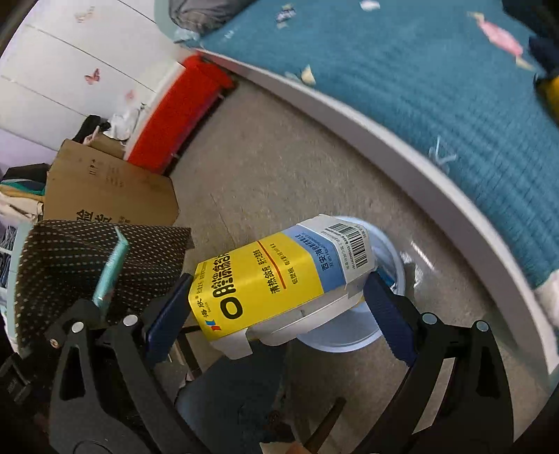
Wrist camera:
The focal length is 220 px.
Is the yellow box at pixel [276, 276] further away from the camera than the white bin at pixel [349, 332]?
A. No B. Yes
A. No
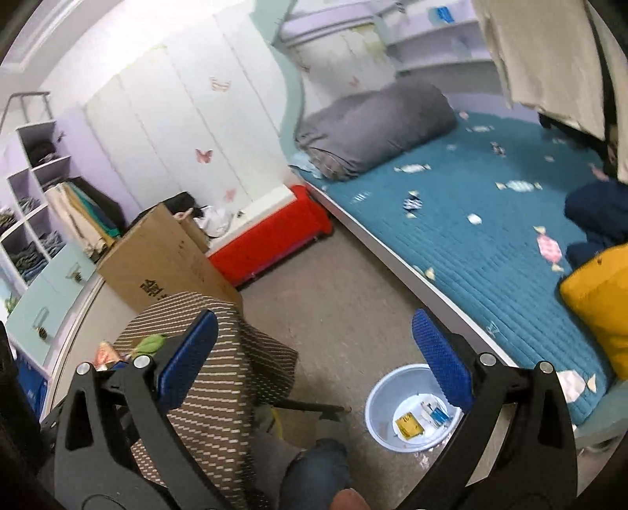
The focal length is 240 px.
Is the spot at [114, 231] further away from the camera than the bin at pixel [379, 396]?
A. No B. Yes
B. Yes
